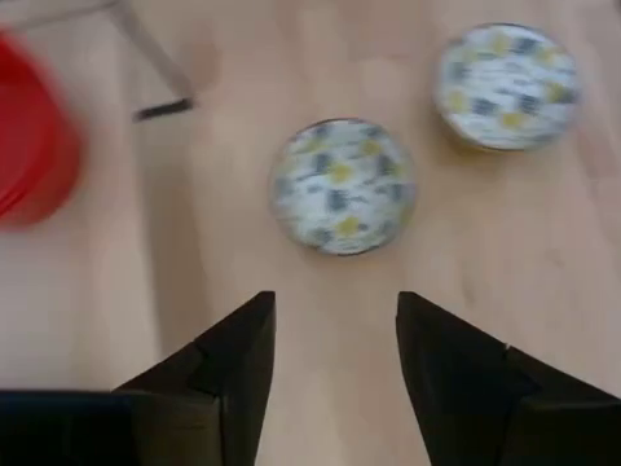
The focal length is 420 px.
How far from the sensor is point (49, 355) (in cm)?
25.3

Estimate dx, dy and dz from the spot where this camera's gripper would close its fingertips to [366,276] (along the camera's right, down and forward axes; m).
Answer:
(0.046, 0.022, 0.294)

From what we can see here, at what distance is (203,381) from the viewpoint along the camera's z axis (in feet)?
0.196

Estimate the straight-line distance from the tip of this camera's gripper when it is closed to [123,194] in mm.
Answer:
208

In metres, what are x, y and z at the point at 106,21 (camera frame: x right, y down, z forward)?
(-0.141, -0.146, 0.284)

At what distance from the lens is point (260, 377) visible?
0.083 m

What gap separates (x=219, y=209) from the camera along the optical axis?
41.7cm

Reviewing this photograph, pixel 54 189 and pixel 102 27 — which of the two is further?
pixel 102 27

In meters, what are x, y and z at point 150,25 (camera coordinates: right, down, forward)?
(-0.176, -0.228, 0.454)

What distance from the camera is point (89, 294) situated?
0.258 meters

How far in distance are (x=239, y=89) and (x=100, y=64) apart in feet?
0.575

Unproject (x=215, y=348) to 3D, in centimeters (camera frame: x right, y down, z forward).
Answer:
(-1.6, 2.0, 7.0)

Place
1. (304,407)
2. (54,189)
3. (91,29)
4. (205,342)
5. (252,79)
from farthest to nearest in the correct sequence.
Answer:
(252,79) > (304,407) > (91,29) > (54,189) > (205,342)

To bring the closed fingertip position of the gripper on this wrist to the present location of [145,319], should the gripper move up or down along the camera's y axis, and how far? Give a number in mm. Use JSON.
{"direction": "down", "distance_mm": 33}

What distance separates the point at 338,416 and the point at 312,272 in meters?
0.135

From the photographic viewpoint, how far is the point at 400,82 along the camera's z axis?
434 millimetres

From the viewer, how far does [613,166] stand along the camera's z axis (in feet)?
1.361

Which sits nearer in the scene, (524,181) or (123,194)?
(123,194)

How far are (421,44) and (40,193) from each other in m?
0.382

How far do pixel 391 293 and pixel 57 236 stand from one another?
282 mm

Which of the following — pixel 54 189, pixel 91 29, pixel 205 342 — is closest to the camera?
pixel 205 342

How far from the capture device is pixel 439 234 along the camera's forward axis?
1.340 ft

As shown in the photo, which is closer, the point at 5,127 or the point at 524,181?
the point at 5,127

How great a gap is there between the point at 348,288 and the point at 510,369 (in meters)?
0.338

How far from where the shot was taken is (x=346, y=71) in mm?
438

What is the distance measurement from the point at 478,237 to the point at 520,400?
375 millimetres

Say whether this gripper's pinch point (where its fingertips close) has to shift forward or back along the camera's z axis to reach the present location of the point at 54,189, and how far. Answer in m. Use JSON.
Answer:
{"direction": "forward", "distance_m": 0.132}
